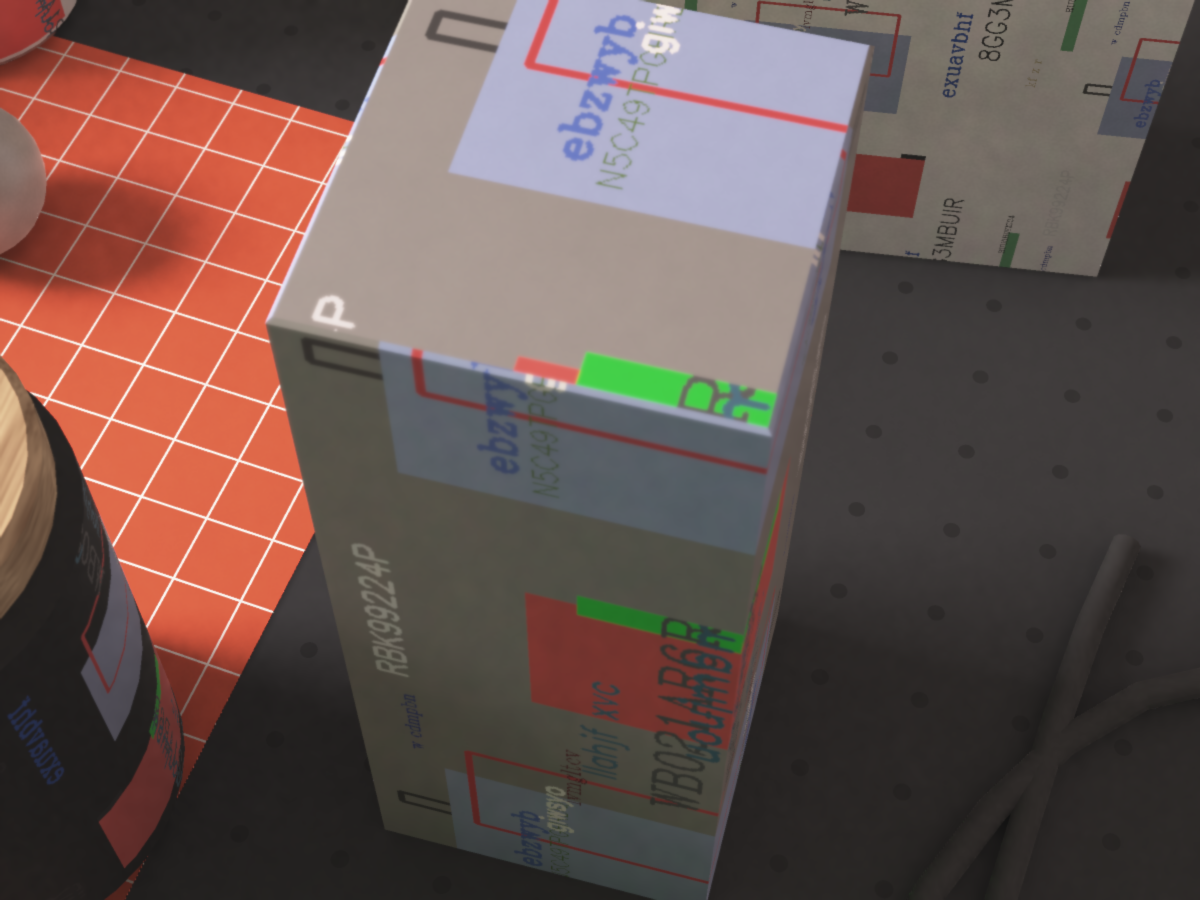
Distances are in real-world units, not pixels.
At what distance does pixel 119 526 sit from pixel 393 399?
214 mm

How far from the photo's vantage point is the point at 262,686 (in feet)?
1.496

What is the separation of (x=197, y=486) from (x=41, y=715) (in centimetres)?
13.5

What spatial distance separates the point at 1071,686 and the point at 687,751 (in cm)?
12.8

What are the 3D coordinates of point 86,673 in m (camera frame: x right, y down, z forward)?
(-0.095, 0.041, 0.365)

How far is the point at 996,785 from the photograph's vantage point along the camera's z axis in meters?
0.438

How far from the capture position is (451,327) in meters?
0.275

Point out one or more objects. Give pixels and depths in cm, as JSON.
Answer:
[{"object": "box", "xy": [568, 413], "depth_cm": 27.5}]

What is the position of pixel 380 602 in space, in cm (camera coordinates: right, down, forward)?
(-3.8, 2.6, 34.1)

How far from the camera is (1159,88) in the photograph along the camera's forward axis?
45.9cm

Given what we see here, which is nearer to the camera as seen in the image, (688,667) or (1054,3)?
(688,667)

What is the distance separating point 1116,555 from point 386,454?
0.231 metres

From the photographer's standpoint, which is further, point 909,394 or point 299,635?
point 909,394

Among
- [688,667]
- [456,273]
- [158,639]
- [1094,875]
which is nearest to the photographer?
[456,273]

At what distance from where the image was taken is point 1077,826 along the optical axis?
43.8cm

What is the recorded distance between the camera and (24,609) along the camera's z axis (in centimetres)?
33.9

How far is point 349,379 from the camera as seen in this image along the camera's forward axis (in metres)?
0.283

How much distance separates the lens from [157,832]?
0.427 meters
